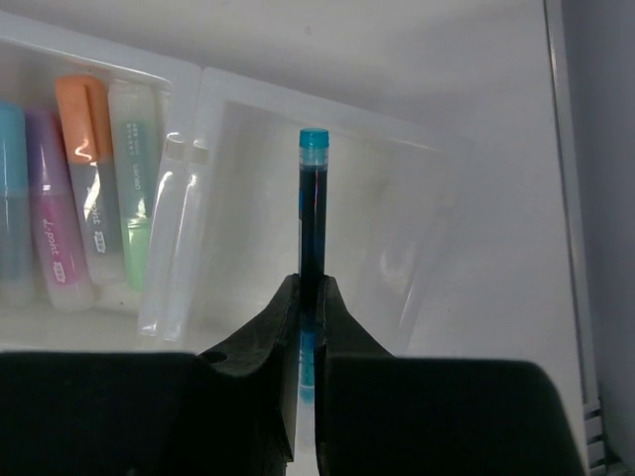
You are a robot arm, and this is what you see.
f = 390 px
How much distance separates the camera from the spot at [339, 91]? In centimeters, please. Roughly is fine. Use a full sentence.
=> The z-distance from the camera to the spot at [339, 91] is 23 centimeters.
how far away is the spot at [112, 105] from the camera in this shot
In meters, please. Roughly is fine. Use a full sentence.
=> The camera sees the spot at [112, 105] at a depth of 0.21 meters.
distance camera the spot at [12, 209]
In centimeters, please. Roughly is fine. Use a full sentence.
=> Seen from the camera, the spot at [12, 209] lies at a depth of 21 centimeters.
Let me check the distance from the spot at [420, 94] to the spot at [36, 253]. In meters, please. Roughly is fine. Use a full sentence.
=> The Euclidean distance from the spot at [420, 94] to the spot at [36, 253] measures 0.25 meters.
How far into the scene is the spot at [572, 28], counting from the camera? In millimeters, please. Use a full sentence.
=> The estimated depth of the spot at [572, 28] from the camera is 262 millimeters.
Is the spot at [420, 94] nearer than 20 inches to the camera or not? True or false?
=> True
